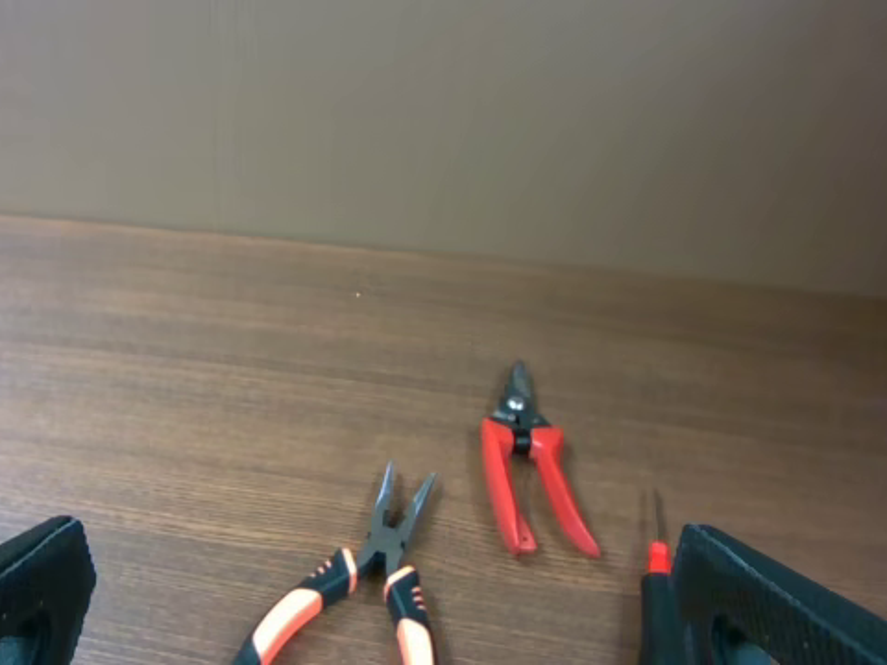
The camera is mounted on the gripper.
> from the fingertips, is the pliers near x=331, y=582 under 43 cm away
Yes.
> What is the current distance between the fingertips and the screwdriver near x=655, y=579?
Approximately 24.5 cm.
